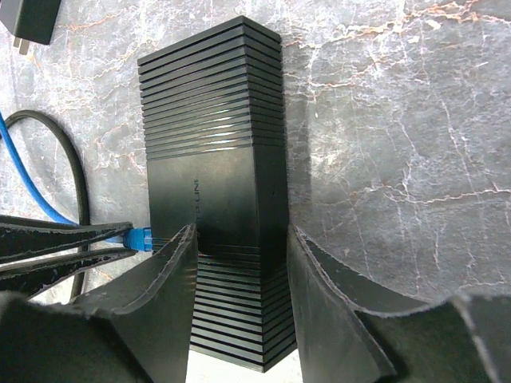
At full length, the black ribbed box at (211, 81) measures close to 139 mm.
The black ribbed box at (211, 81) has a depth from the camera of 143 mm.
